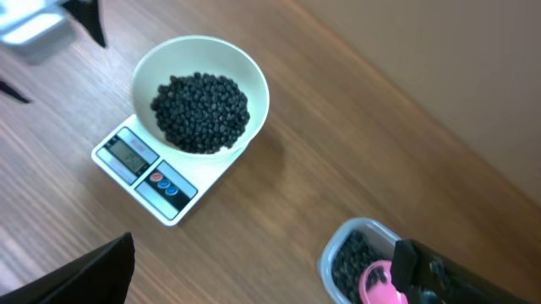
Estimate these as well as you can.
Prompt: does the pink scoop @ x=378, y=283 sit closer to the lens than point x=413, y=233 does
Reply YES or NO.
Response: YES

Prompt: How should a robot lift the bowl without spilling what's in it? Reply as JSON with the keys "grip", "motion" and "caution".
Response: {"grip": "hold the rim firmly but gently", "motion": "lift slowly straight up and keep it level", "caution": "do not tilt it, or the contents may spill out"}

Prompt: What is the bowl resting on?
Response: The bowl is resting on a digital kitchen scale.

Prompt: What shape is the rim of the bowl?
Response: Round

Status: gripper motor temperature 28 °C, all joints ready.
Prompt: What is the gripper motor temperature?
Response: The gripper motor temperature is 28 °C.

